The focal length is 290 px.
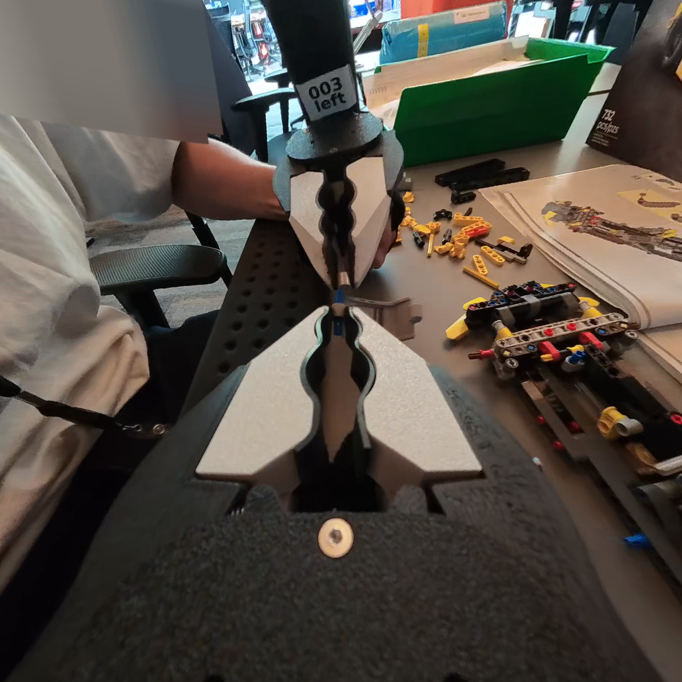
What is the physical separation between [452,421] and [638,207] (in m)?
0.412

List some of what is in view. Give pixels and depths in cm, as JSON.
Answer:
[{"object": "grey bush", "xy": [344, 280], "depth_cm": 15.2}, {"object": "blue pin", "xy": [338, 324], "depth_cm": 14.5}]

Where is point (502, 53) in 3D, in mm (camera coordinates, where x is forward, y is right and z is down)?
(511, 288, -514)

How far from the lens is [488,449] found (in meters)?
0.069

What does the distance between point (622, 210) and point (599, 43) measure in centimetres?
286.8

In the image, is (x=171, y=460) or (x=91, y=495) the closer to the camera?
(x=171, y=460)

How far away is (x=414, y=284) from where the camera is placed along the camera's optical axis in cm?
28.4

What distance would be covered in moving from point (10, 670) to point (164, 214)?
252.4cm

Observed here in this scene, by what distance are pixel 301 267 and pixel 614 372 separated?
25.1 cm

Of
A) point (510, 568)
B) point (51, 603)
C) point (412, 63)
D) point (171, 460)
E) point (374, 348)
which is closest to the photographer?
point (510, 568)

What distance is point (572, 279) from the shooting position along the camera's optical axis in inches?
10.30

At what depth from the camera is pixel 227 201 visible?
0.343 metres

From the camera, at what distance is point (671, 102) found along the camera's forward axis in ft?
1.073

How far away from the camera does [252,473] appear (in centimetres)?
6.4

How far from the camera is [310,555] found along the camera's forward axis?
4.7 cm

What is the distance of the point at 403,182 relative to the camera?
0.404m

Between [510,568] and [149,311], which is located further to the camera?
[149,311]

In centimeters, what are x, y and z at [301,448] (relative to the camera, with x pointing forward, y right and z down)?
(6.9, -1.0, 2.6)
